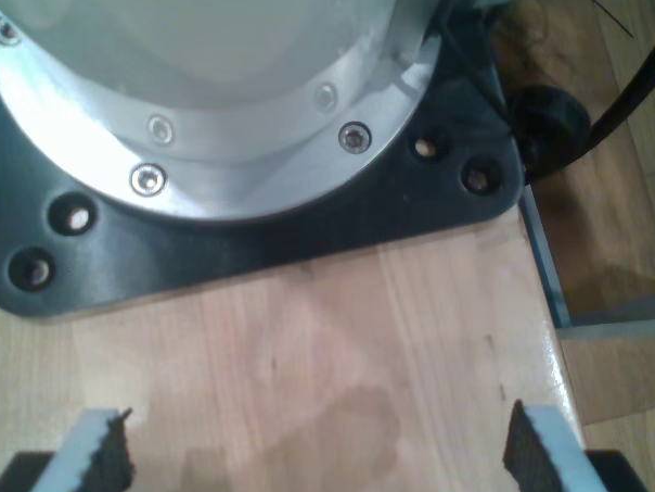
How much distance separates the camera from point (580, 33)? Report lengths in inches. about 39.4 inches
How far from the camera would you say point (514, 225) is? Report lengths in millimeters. about 192 millimeters
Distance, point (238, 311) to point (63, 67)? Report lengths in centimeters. about 9.7 centimeters
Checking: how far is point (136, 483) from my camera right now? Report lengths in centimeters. about 17.6 centimeters
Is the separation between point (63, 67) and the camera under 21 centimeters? yep
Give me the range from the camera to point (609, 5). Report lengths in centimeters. about 101.1 centimeters
